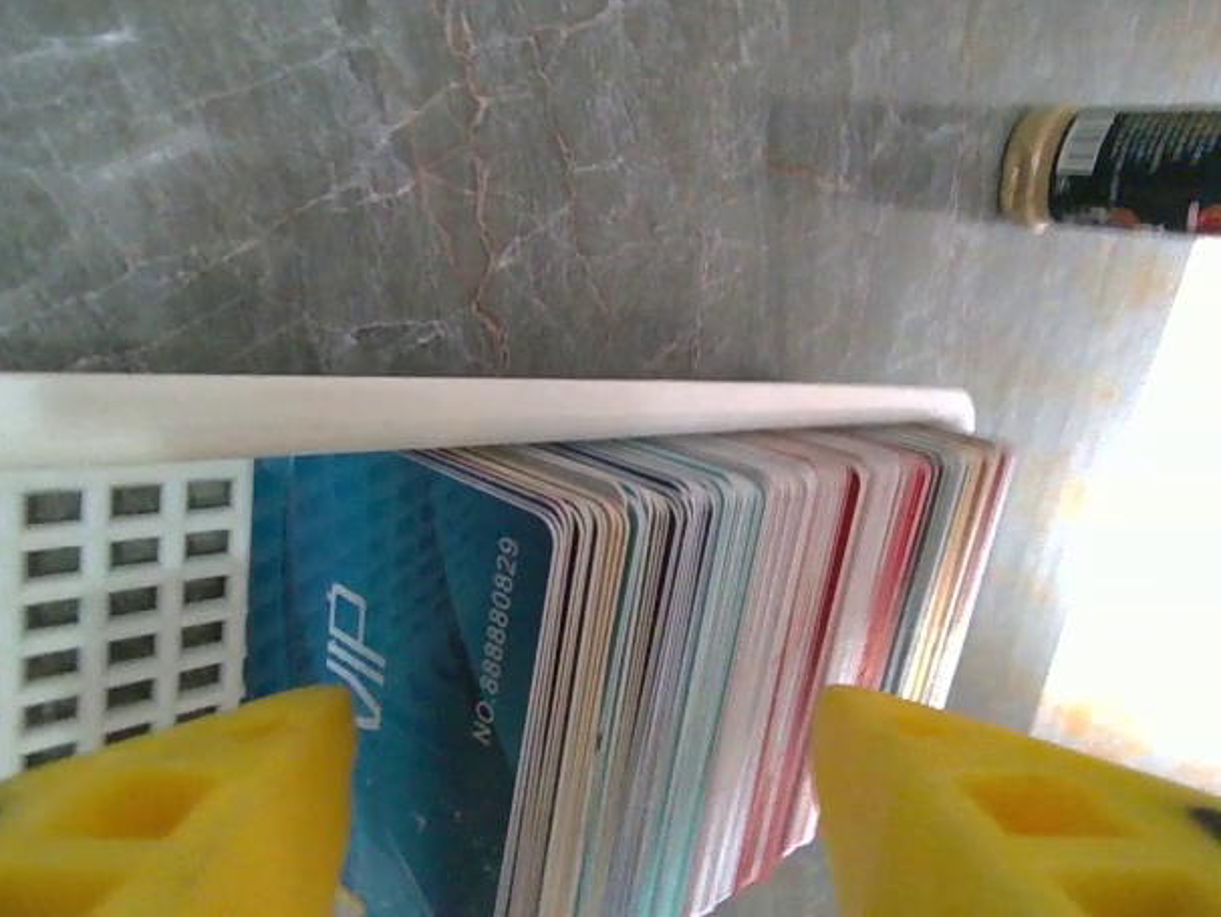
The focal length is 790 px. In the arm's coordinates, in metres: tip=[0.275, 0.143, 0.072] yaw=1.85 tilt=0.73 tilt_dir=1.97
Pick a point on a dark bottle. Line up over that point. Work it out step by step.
Dark bottle: at (1121, 168)
Going straight down, the gripper lands at: (575, 713)
Gap right in the picture ≈ 0.228 m
Gap up in the picture ≈ 0.053 m
Picture right, in the arm's axes = (cos(yaw), sin(yaw)) = (cos(1.85), sin(1.85)) = (-0.276, 0.961)
Picture up, in the arm's axes = (-sin(yaw), cos(yaw)) = (-0.961, -0.276)
Move = gap right × picture right + gap up × picture up = 0.228 × (-0.276, 0.961) + 0.053 × (-0.961, -0.276) = (-0.114, 0.204) m
Target = tip + move = (0.275, 0.143) + (-0.114, 0.204) = (0.161, 0.347) m
Distance to move = √((-0.114)² + 0.204²) = 0.234 m
Lined up already (within 0.02 m)? 0.234 ≥ 0.02, so no
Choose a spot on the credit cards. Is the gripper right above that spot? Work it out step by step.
Credit cards: at (738, 615)
Going straight down, the gripper lands at: (575, 713)
Gap right in the picture ≈ 0.031 m
Gap up in the picture ≈ -0.001 m
Picture right, in the arm's axes = (cos(yaw), sin(yaw)) = (cos(1.85), sin(1.85)) = (-0.276, 0.961)
Picture up, in the arm's axes = (-sin(yaw), cos(yaw)) = (-0.961, -0.276)
Move = gap right × picture right + gap up × picture up = 0.031 × (-0.276, 0.961) + (-0.001) × (-0.961, -0.276) = (-0.008, 0.030) m
Target = tip + move = (0.275, 0.143) + (-0.008, 0.030) = (0.267, 0.173) m
Distance to move = √((-0.008)² + 0.030²) = 0.031 m
Lined up (within 0.02 m)? 0.031 ≥ 0.02, so no
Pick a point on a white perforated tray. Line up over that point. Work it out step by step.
White perforated tray: at (93, 555)
Going straight down, the gripper lands at: (575, 713)
Gap right in the picture ≈ -0.038 m
Gap up in the picture ≈ 0.013 m
Picture right, in the arm's axes = (cos(yaw), sin(yaw)) = (cos(1.85), sin(1.85)) = (-0.276, 0.961)
Picture up, in the arm's axes = (-sin(yaw), cos(yaw)) = (-0.961, -0.276)
Move = gap right × picture right + gap up × picture up = -0.038 × (-0.276, 0.961) + 0.013 × (-0.961, -0.276) = (-0.002, -0.040) m
Target = tip + move = (0.275, 0.143) + (-0.002, -0.040) = (0.273, 0.103) m
Distance to move = √((-0.002)² + (-0.040)²) = 0.040 m
Lined up already (within 0.02 m)? 0.040 ≥ 0.02, so no
